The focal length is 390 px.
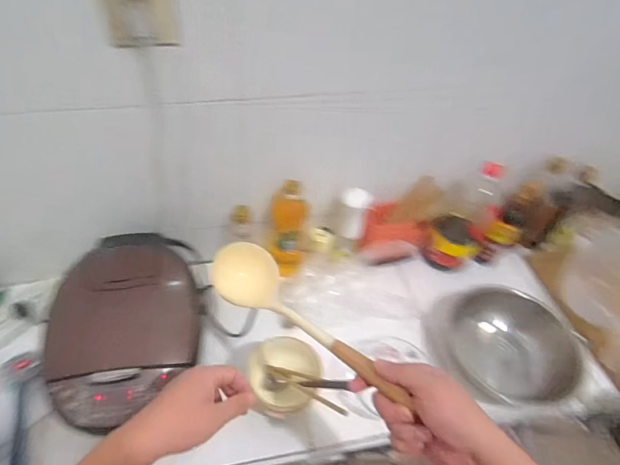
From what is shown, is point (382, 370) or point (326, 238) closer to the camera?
point (382, 370)

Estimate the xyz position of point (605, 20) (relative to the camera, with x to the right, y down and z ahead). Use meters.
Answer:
(0.832, -0.596, 1.196)

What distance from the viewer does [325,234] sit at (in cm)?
88.9

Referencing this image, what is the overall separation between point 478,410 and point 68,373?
544 mm

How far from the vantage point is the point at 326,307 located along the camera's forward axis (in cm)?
78.6

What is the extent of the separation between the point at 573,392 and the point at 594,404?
0.176 feet

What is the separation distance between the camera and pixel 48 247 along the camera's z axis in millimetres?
736

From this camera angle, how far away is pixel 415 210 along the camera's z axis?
3.091 ft

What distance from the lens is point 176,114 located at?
650 millimetres

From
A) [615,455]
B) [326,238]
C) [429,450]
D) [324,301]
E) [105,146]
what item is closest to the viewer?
[429,450]

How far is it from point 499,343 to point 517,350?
35mm

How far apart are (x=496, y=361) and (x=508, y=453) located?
1.861 ft

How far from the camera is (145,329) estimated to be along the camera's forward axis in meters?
0.605

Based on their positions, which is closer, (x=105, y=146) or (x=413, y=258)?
(x=105, y=146)

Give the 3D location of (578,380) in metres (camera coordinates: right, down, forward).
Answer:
(0.528, 0.295, 0.797)

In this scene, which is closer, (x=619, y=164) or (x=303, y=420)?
(x=303, y=420)

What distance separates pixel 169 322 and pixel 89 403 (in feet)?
0.521

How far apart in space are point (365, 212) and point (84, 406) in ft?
2.059

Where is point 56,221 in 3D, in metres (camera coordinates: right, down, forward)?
(-0.493, -0.021, 0.728)

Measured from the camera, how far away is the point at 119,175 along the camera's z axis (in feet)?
2.343

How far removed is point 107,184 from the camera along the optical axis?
731mm

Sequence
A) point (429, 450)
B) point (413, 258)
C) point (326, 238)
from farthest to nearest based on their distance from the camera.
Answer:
point (413, 258)
point (326, 238)
point (429, 450)

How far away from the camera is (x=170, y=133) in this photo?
2.183 ft
